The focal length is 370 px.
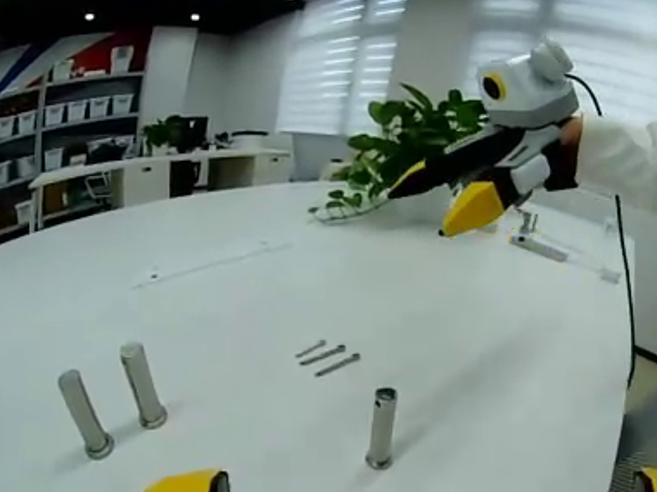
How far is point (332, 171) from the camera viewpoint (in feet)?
5.594

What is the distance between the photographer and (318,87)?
12.069 feet

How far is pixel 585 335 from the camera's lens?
1.305ft

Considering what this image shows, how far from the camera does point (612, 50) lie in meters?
1.612

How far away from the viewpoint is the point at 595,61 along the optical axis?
67.45 inches

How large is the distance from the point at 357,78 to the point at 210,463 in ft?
11.608

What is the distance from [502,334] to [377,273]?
217 millimetres

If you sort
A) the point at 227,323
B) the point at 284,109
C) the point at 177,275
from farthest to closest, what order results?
the point at 284,109, the point at 177,275, the point at 227,323

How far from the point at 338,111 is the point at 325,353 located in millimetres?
3454

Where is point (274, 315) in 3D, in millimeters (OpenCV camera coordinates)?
(-64, 77, 416)

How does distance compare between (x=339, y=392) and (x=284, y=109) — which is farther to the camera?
(x=284, y=109)

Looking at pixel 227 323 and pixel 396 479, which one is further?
pixel 227 323

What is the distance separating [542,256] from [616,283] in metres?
0.195

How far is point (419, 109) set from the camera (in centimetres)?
87.9

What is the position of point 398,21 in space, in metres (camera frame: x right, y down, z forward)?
(0.471, -2.076, 2.862)

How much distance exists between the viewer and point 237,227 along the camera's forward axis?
30.21 inches

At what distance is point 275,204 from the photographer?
0.994m

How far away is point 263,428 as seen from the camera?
247 millimetres

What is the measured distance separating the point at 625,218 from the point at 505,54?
143.1 centimetres

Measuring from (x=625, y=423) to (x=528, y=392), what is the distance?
0.112 meters

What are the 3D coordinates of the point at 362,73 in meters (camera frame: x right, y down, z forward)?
(0.222, -1.651, 3.217)

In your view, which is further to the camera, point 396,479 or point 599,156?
point 599,156

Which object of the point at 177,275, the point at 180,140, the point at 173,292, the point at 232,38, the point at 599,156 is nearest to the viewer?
the point at 599,156
